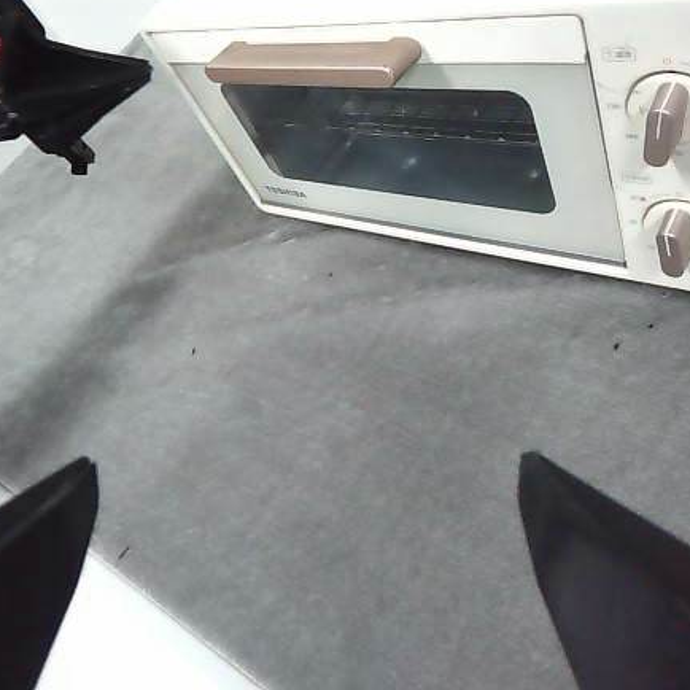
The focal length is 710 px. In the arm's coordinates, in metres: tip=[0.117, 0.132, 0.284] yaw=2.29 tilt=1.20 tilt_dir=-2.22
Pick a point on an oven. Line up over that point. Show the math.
Oven: at (676, 5)
Where the gripper would land: below the picture
Error right in the picture ≈ 0.120 m
Error up in the picture ≈ 0.204 m
Picture right, in the arm's axes = (cos(yaw), sin(yaw)) = (cos(2.29), sin(2.29)) = (-0.659, 0.752)
Picture up, in the arm's axes = (-sin(yaw), cos(yaw)) = (-0.752, -0.659)
Move = error right × picture right + error up × picture up = 0.120 × (-0.659, 0.752) + 0.204 × (-0.752, -0.659) = (-0.232, -0.044) m
Target = tip + move = (0.117, 0.132) + (-0.232, -0.044) = (-0.115, 0.088) m
Length of the move = √((-0.232)² + (-0.044)²) = 0.236 m
Lined up before the move (within 0.02 m)? 0.236 ≥ 0.02, so no
